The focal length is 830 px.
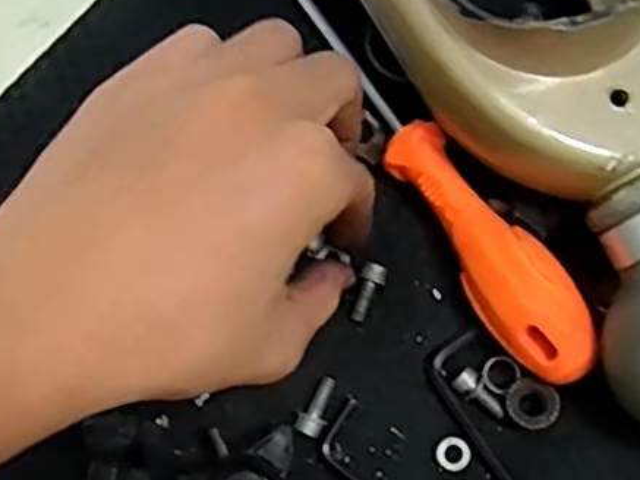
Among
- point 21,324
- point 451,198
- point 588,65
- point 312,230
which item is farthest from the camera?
point 451,198

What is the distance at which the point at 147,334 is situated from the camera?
8.08 inches

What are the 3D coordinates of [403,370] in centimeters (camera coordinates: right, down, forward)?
(3.0, 4.7, 29.4)

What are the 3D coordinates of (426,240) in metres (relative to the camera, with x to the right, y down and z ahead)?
(0.040, 0.000, 0.310)

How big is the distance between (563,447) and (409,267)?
8.5 cm

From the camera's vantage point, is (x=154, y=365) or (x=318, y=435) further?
(x=318, y=435)

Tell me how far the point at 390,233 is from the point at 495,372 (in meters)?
0.065

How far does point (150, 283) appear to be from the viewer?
203 mm

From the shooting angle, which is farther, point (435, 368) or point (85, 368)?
point (435, 368)

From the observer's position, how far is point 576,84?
264 mm

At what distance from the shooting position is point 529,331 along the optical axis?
27.0 cm

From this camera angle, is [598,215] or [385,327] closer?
[598,215]

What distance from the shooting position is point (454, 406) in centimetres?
28.7

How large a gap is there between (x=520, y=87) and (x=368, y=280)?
8.6 cm

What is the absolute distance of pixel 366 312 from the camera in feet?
0.978

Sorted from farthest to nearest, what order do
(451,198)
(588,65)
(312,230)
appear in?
(451,198) → (588,65) → (312,230)

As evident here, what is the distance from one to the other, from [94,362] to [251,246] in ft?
0.155

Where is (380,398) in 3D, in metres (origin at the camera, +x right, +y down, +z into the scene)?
(0.021, 0.057, 0.292)

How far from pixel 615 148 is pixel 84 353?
0.172m

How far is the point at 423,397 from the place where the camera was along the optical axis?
0.290m

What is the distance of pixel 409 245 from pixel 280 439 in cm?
8.9

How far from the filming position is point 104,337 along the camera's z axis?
7.86 inches

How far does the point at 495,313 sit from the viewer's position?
10.79 inches
